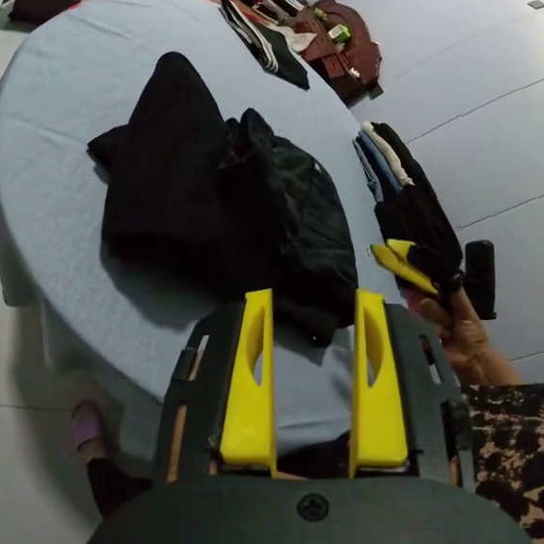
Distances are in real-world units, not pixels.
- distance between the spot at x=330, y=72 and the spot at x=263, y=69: 125.8 cm.
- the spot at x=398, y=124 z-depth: 140.3 cm.
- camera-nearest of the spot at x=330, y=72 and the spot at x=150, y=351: The spot at x=150, y=351.
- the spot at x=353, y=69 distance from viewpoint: 156.8 cm.
